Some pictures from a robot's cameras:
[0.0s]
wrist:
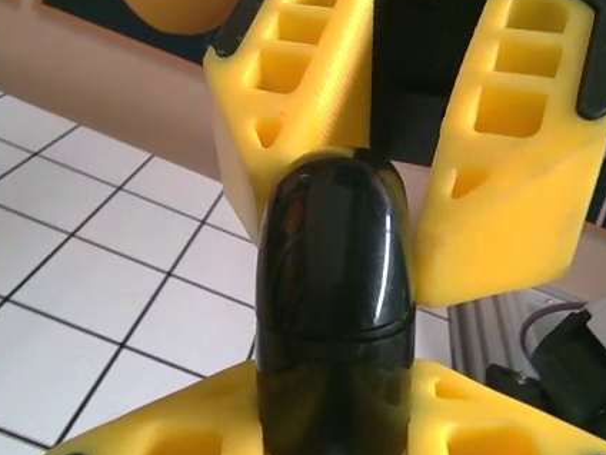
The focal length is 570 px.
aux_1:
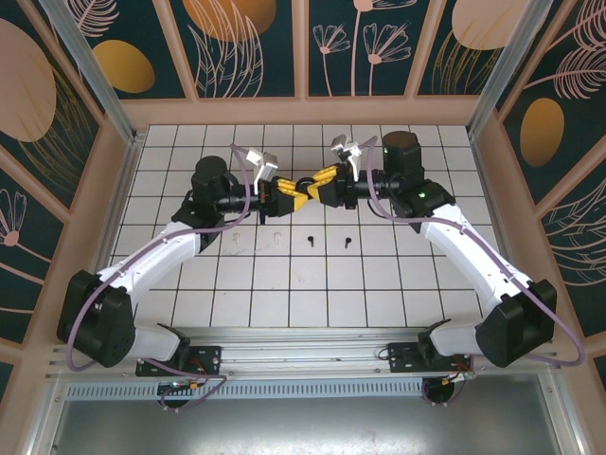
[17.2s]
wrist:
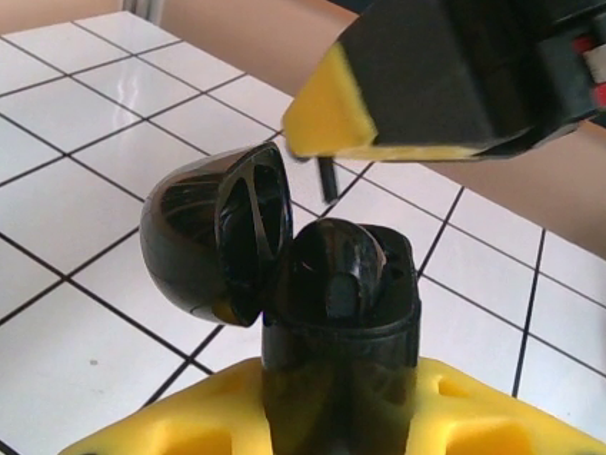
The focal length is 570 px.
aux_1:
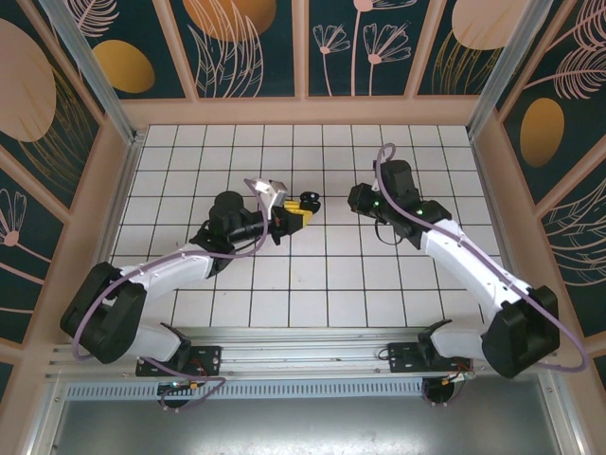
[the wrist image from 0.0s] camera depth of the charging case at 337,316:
2.6 inches
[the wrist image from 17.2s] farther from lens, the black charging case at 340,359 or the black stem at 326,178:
the black stem
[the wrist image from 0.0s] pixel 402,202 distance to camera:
2.9 inches
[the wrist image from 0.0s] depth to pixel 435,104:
5.9 inches
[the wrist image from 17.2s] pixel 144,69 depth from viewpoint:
24.9 inches
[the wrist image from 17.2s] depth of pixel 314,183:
21.8 inches
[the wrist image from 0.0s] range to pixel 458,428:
2.8 inches
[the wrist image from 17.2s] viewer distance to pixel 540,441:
2.6 inches
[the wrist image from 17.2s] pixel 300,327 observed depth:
2.6 inches
